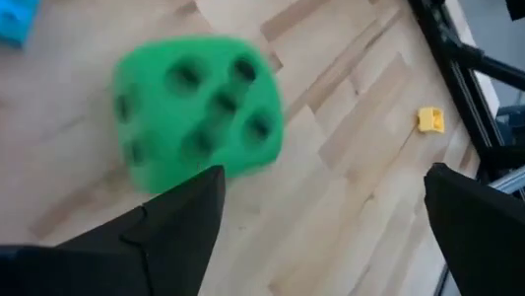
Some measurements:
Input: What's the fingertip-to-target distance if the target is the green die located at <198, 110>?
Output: 77 millimeters.
